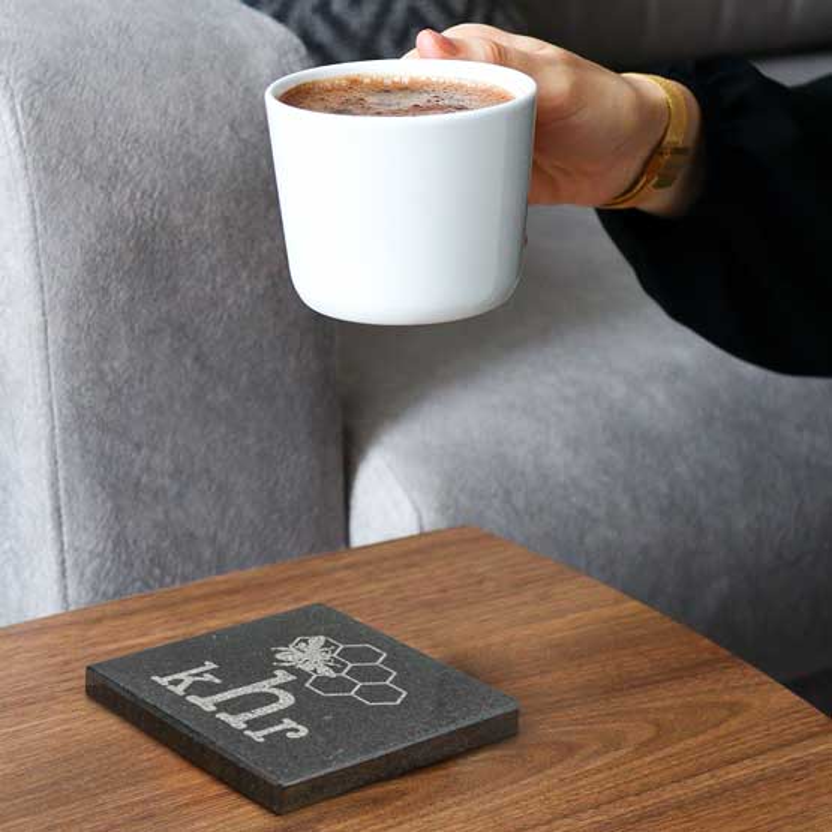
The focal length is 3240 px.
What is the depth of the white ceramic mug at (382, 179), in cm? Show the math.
Edges: (273, 167), (531, 167)
True size ≈ 8.7 cm
Size in the image = 531 − 273 = 258 px
Distance from the camera = focal length × true size / size in the image = 3240 × 8.7 / 258 = 109.3 cm
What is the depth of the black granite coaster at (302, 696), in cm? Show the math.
Edges: (87, 669), (517, 726)
True size ≈ 15.0 cm
Size in the image = √((517 − 87)² + (726 − 669)²) = 434 px
Distance from the camera = focal length × true size / size in the image = 3240 × 15.0 / 434 = 112.0 cm
